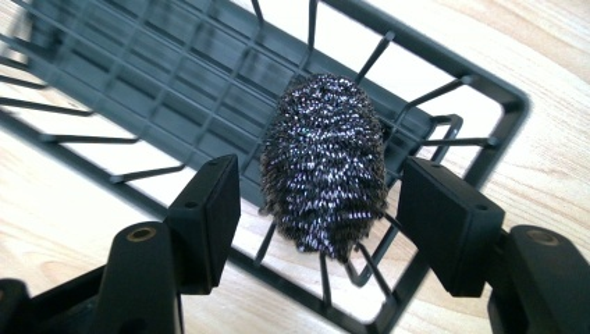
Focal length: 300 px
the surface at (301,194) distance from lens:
8.7cm
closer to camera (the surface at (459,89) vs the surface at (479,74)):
the surface at (479,74)
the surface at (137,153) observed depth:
20.0cm
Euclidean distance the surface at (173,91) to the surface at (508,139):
15.8cm
